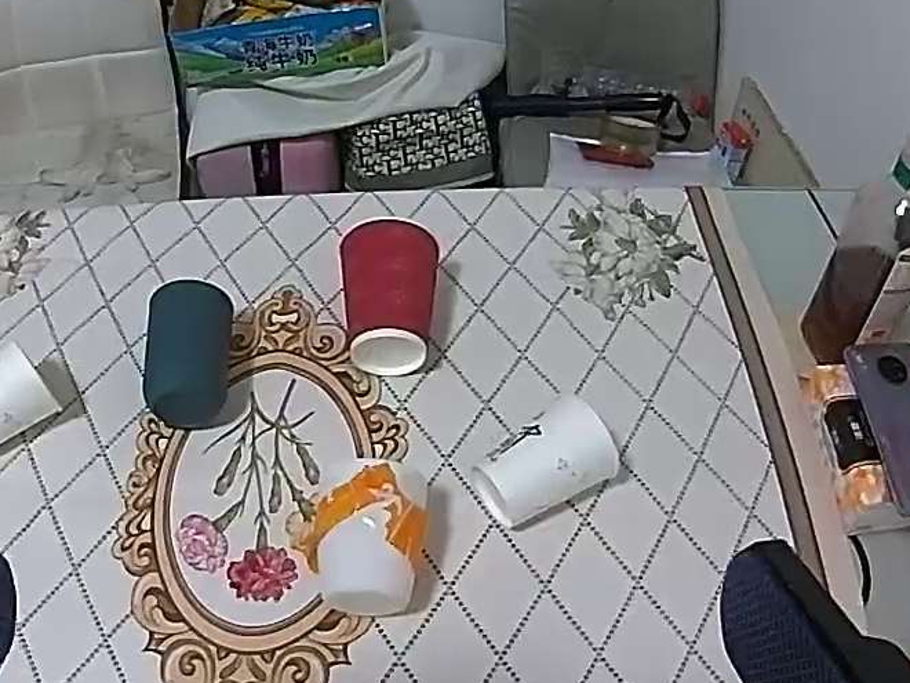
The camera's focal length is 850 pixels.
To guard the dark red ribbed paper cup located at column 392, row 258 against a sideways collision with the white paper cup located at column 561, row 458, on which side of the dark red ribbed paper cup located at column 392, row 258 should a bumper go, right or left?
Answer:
right
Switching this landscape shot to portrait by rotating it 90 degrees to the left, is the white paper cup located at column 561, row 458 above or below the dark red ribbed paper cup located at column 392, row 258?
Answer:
above
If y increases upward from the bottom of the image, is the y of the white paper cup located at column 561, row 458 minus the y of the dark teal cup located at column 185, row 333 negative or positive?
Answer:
negative
